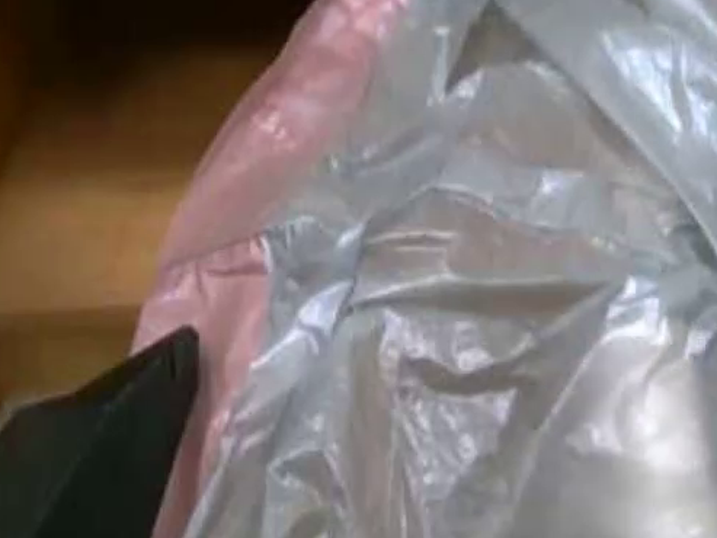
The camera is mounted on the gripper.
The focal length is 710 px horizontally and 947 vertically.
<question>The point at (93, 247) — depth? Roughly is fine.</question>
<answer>about 18 inches</answer>
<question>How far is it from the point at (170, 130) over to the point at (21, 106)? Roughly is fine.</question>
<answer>about 4 inches</answer>
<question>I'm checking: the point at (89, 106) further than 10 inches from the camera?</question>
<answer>yes</answer>
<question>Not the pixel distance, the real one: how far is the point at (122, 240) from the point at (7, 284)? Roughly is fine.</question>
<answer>about 3 inches</answer>
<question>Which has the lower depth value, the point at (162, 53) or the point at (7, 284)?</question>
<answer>the point at (7, 284)</answer>
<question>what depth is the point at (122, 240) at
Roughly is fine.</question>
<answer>about 18 inches</answer>
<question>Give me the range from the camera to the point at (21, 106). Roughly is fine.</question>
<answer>about 20 inches</answer>
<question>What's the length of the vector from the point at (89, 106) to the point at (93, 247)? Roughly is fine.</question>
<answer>about 4 inches</answer>
